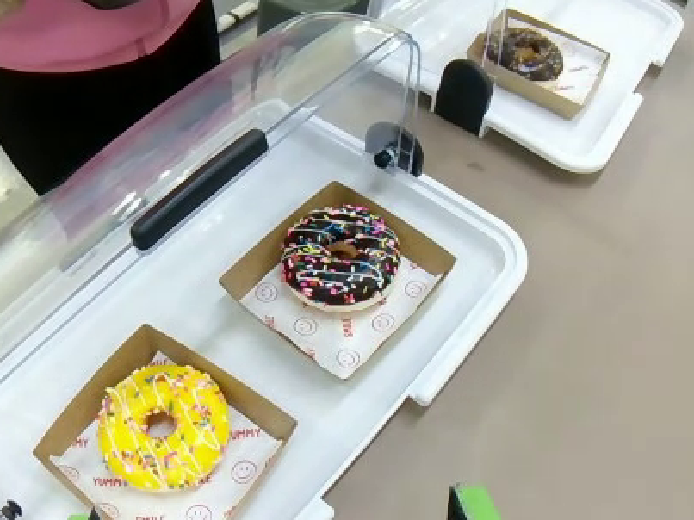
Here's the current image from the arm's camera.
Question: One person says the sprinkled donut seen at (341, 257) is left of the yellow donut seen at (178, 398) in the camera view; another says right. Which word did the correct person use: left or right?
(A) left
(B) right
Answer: (B)

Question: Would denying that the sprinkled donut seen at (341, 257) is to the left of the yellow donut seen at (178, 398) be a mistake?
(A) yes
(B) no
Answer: (B)

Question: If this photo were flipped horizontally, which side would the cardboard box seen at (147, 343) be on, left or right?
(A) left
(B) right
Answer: (B)

